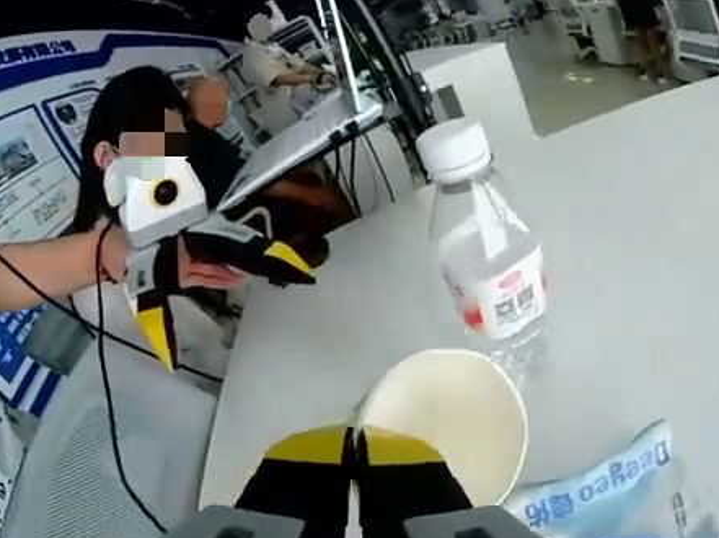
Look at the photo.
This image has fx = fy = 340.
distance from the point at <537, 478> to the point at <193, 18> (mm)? Straight line: 5209 millimetres.
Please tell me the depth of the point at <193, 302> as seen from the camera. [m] 0.588 metres from the camera.
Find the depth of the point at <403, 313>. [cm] 33.5 centimetres.
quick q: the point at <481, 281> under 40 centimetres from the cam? yep
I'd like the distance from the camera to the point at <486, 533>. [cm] The camera is 5.0 centimetres from the point at <486, 533>.
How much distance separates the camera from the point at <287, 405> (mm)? Close to 309 millimetres.
